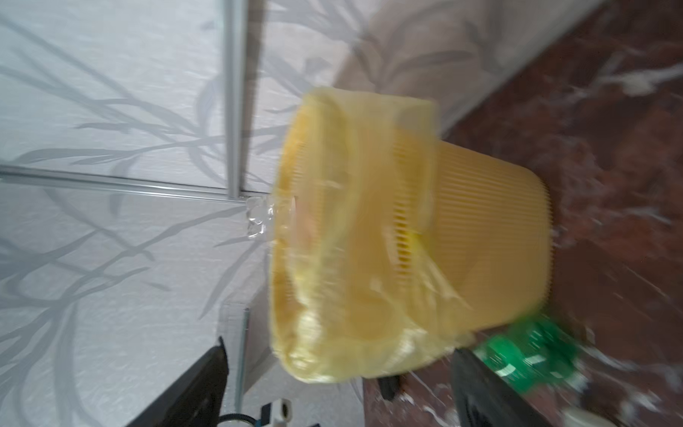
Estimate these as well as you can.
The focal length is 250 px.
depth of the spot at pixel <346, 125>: 17.9 centimeters.
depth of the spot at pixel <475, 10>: 32.9 centimeters.
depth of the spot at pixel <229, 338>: 65.6 centimeters.
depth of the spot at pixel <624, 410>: 24.8 centimeters.
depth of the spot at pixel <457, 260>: 24.2 centimeters.
